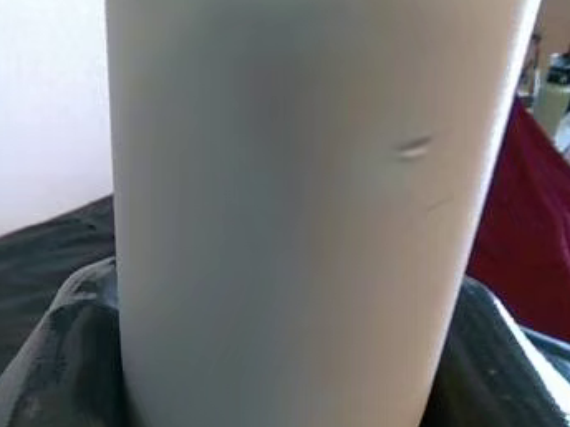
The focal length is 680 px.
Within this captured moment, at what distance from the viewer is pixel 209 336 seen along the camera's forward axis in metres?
0.06

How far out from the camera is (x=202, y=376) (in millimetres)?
59

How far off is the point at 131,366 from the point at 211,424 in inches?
0.39

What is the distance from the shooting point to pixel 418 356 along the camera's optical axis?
2.45 inches

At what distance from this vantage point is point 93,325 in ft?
0.22

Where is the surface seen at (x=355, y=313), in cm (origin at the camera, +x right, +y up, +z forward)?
(0.6, -0.8, 5.7)

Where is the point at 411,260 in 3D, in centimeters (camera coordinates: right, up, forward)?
(1.0, -0.4, 5.8)

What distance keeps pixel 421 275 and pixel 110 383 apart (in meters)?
0.03

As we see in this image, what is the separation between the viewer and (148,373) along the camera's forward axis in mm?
62

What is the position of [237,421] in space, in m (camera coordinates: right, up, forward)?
(-0.004, -0.019, 0.060)

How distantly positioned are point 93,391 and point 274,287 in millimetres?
21

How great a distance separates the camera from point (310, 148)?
0.175ft

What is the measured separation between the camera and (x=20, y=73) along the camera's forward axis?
68.3cm

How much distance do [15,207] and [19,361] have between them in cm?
70.6

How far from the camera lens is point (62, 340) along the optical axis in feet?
0.22

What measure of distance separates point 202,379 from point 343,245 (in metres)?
0.02

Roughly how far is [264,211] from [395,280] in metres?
0.01

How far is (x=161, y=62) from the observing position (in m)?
0.06
